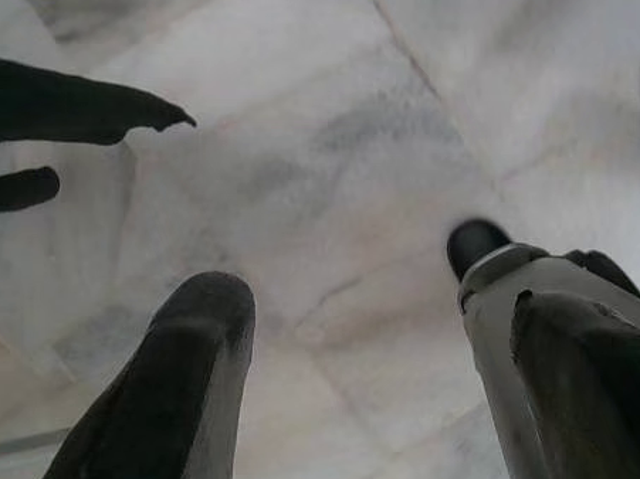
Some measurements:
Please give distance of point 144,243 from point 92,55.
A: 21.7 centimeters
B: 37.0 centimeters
A: 21.7 centimeters
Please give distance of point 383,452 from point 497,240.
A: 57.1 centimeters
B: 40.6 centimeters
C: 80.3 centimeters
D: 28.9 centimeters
D: 28.9 centimeters
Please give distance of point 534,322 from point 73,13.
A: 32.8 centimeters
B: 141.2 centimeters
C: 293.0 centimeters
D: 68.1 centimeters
D: 68.1 centimeters
